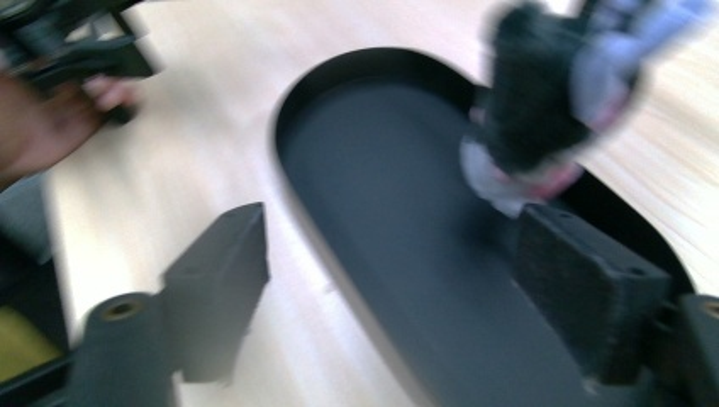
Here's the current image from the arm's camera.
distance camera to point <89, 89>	0.297 meters.
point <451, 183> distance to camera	0.256 meters.
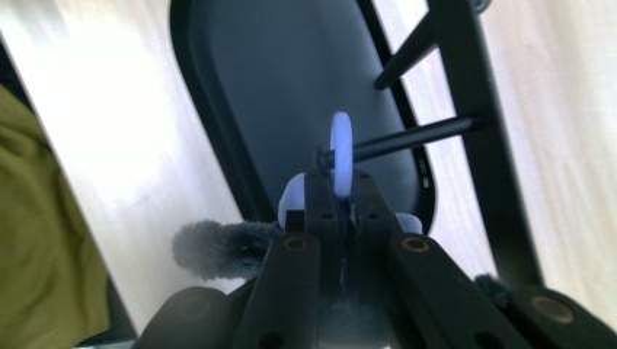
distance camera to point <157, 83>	0.276 meters.
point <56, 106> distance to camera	0.290 meters.
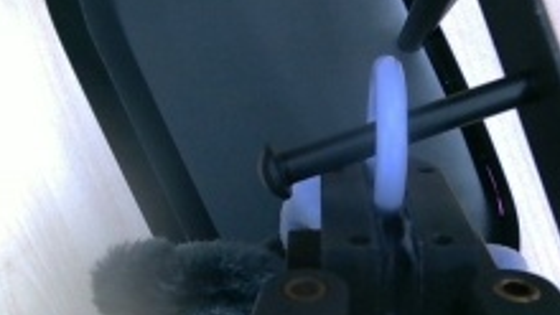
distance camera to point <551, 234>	0.257 meters.
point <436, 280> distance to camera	0.074 meters.
